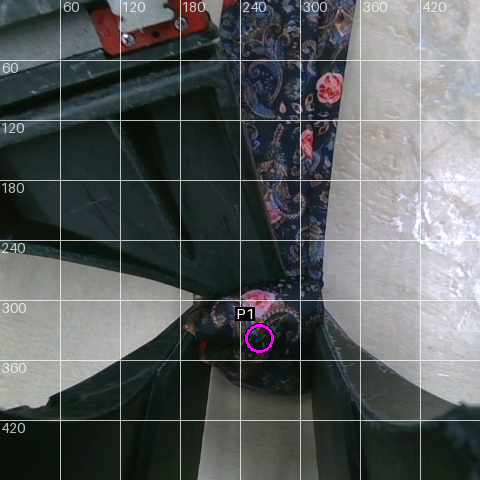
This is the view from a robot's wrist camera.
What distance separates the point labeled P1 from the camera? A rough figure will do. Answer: ~124 mm.
